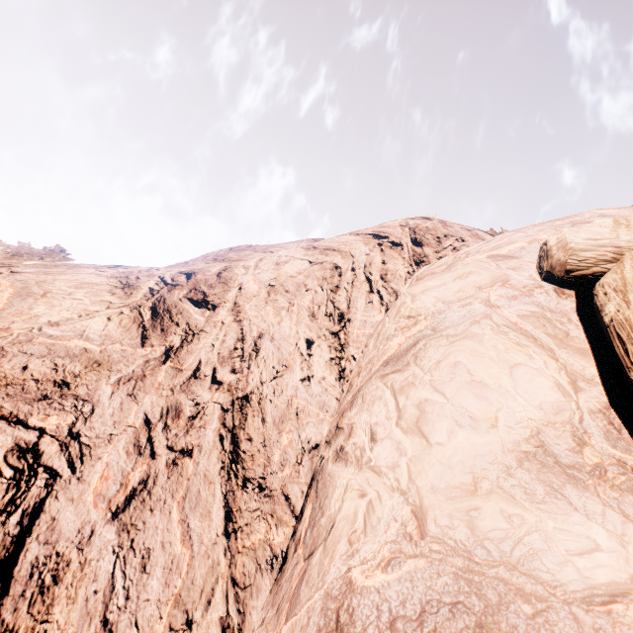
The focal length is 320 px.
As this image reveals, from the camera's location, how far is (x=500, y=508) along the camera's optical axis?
3.06 feet

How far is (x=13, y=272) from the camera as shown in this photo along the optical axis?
2354mm

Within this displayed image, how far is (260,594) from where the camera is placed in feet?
4.46

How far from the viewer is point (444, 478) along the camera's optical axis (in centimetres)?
108

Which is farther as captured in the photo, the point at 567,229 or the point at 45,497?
the point at 567,229

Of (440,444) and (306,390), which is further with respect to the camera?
(306,390)

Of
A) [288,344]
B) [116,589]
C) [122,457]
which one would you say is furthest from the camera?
[288,344]

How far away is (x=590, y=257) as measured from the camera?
1.88 metres

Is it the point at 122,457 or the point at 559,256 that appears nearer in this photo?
the point at 122,457

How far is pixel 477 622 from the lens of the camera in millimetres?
745

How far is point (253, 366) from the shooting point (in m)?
2.30

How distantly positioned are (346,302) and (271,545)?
2.08m

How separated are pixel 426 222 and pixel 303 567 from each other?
4719mm

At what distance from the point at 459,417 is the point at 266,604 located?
1.10 m

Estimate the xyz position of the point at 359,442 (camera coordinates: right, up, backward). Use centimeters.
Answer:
(20, -60, -151)

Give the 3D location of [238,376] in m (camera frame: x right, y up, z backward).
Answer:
(-0.54, -0.42, -2.20)

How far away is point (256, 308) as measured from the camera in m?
2.90

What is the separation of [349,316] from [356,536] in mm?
2036

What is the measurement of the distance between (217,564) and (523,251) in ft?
8.89

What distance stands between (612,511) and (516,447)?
0.88 feet

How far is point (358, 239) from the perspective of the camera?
13.9 feet

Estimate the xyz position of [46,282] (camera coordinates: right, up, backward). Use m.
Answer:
(-1.96, 0.25, -2.30)

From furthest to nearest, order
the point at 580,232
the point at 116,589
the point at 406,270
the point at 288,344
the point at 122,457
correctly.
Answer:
the point at 406,270
the point at 288,344
the point at 580,232
the point at 122,457
the point at 116,589
